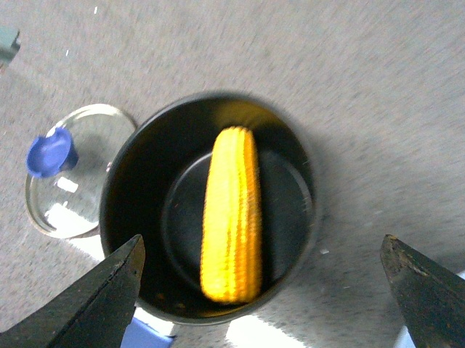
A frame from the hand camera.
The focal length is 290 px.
On the horizontal axis of the image, the pot at (x=155, y=184) is positioned relative to the gripper on the left.
Carrying the pot at (x=155, y=184) to the corn means a horizontal move to the right in the frame.
Vertical direction in the photo, the corn to the pot at (x=155, y=184): up.
